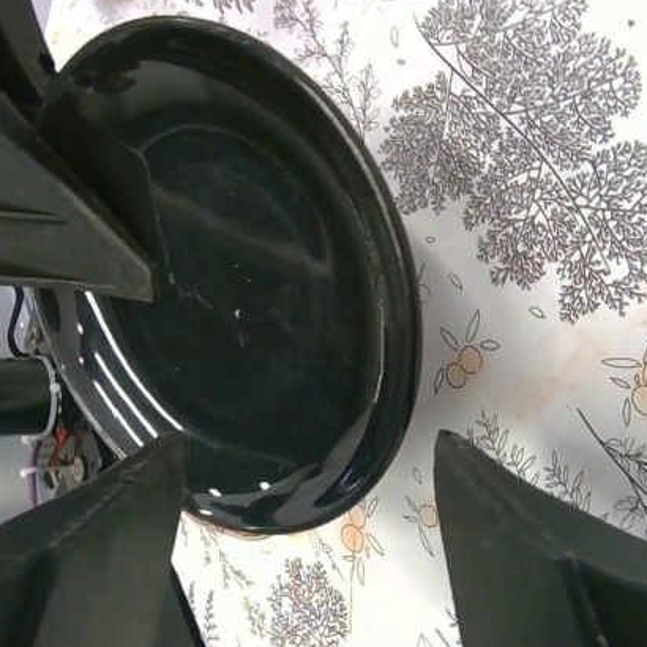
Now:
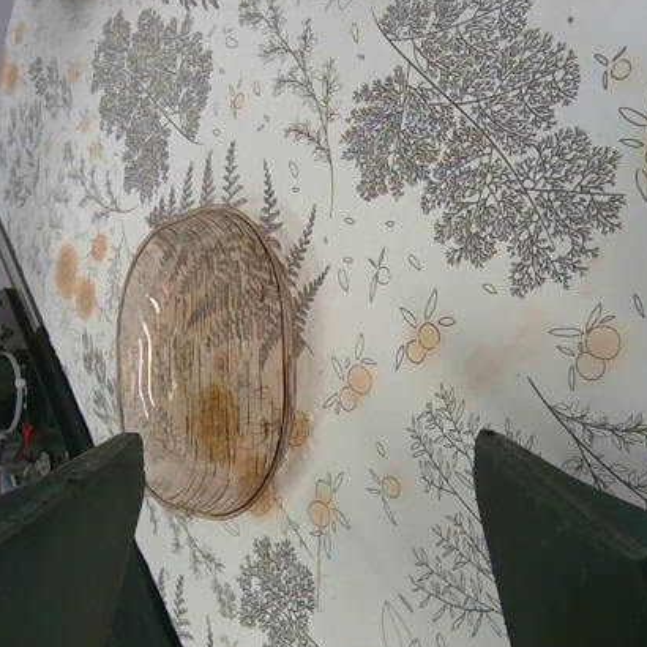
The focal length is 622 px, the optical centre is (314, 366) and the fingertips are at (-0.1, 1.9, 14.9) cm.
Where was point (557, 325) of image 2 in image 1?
[612, 355]
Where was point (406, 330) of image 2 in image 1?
[446, 352]
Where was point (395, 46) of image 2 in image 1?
[437, 51]
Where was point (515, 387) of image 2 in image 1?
[563, 419]
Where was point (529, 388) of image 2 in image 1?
[579, 421]
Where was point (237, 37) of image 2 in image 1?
[272, 40]
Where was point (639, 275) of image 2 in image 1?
out of view
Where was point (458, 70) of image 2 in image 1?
[505, 77]
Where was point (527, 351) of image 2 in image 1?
[578, 381]
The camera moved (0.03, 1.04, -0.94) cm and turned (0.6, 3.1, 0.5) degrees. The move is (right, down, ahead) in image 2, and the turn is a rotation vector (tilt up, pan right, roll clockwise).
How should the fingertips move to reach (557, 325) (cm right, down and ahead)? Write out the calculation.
In image 1: (612, 355)
Lens distortion: small
With the camera's turn undone = (612, 355) rotated by (-0.6, -3.1, -0.5) degrees = (572, 359)
Shift in y = 359 − 325 = 34 px
Pixels from centre = 359 − 366 = -7 px
Depth = (focal length × move down − pixels from centre × move ahead) / shift = (622 × 1.04 − (-7) × (-0.94)) / 34 = (646.88 − 6.58) / 34 = 640.3 / 34 = 18.8 cm
Right of the camera = (x − centre x) × depth / focal length = (557 − 314) × 18.8 / 622 = 7.3 cm
Down from the camera = (y − centre y) × depth / focal length = (325 − 366) × 18.8 / 622 = -1.2 cm
Offset = (right, down, depth) − fingertips = (7.3, -1.2, 18.8) − (-0.1, 1.9, 14.9) = (7.4, -3.1, 3.9) cm
Between the fingers? no
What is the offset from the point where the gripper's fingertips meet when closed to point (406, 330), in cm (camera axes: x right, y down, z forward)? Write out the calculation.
In image 1: (446, 352)
Lens distortion: small
With the camera's turn undone = (446, 352) rotated by (-0.6, -3.1, -0.5) degrees = (411, 358)
Shift in y = 358 − 330 = 28 px
Pixels from centre = 358 − 366 = -8 px
Depth = (focal length × move down − pixels from centre × move ahead) / shift = (622 × 1.04 − (-8) × (-0.94)) / 28 = (646.88 − 7.52) / 28 = 639.36 / 28 = 22.8 cm
Right of the camera = (x − centre x) × depth / focal length = (406 − 314) × 22.8 / 622 = 3.4 cm
Down from the camera = (y − centre y) × depth / focal length = (330 − 366) × 22.8 / 622 = -1.3 cm
Offset = (right, down, depth) − fingertips = (3.4, -1.3, 22.8) − (-0.1, 1.9, 14.9) = (3.5, -3.2, 7.9) cm
Between the fingers? no
